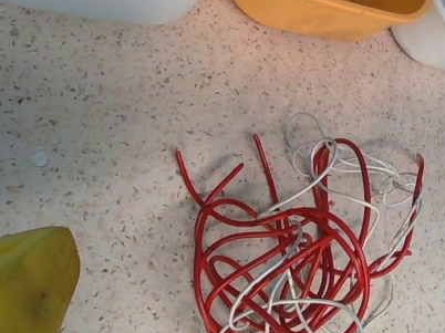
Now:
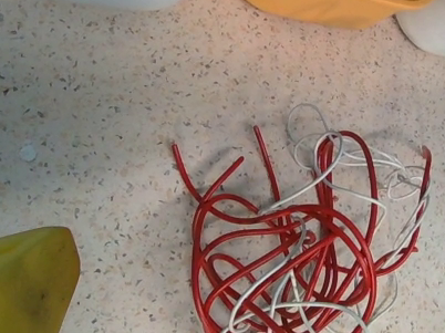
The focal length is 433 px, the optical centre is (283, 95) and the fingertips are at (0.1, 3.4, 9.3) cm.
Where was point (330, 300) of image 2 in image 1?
[326, 298]
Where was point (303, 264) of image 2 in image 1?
[301, 267]
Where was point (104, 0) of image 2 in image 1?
[112, 15]
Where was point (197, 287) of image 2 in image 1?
[199, 286]
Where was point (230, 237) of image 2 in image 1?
[231, 239]
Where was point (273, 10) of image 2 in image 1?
[273, 24]
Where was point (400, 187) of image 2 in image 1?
[395, 193]
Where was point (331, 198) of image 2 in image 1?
[327, 202]
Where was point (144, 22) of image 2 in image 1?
[149, 36]
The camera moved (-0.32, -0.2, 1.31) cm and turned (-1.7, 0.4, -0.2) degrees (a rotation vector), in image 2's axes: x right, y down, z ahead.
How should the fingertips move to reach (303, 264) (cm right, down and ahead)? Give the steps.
In image 1: (301, 267)
Lens distortion: small
With the camera's turn undone = (301, 267) rotated by (1.7, -0.4, 0.2) degrees = (297, 252)
Disparity in y = 252 - 264 = -12 px
Pixels from centre = 252 - 95 = 157 px
Depth = (focal length × move down - pixels from centre × move ahead) / disparity = (433 × (-0.2) - 157 × 1.31) / (-12) = (-86.6 - 205.67) / (-12) = -292.27 / (-12) = 24.4 cm
Right of the camera = (x - centre x) × depth / focal length = (303 - 283) × 24.4 / 433 = 1.1 cm
Down from the camera = (y - centre y) × depth / focal length = (264 - 95) × 24.4 / 433 = 9.5 cm
Offset = (right, down, depth) - fingertips = (1.1, 9.5, 24.4) - (0.1, 3.4, 9.3) = (1.0, 6.1, 15.1) cm
Is that point where the fingertips would close? no
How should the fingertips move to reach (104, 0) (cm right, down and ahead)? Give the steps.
In image 1: (112, 15)
Lens distortion: small
With the camera's turn undone = (112, 15) rotated by (1.7, -0.4, 0.2) degrees = (108, 1)
Disparity in x = 108 - 104 = 4 px, too small to triangulate
Depth ≈ 23.1 cm
Right of the camera = (x - centre x) × depth / focal length = (104 - 283) × 23.1 / 433 = -9.5 cm
Down from the camera = (y - centre y) × depth / focal length = (0 - 95) × 23.1 / 433 = -5.1 cm
Offset = (right, down, depth) - fingertips = (-9.5, -5.1, 23.1) - (0.1, 3.4, 9.3) = (-9.6, -8.5, 13.8) cm
Is that point where the fingertips would close? no
